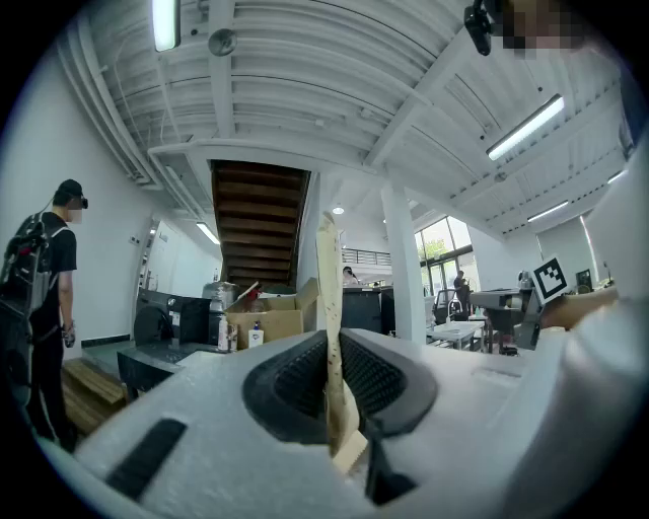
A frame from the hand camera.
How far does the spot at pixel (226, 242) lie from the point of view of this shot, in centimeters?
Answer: Close to 230.7 cm.
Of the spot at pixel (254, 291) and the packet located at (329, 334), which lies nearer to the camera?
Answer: Should be the packet located at (329, 334).
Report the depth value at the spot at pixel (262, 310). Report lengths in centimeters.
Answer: 122.0 cm from the camera.
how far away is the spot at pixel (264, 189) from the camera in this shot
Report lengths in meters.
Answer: It's 1.891 m away.
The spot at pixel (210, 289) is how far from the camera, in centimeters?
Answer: The depth is 174.8 cm.
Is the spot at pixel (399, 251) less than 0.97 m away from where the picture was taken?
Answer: No
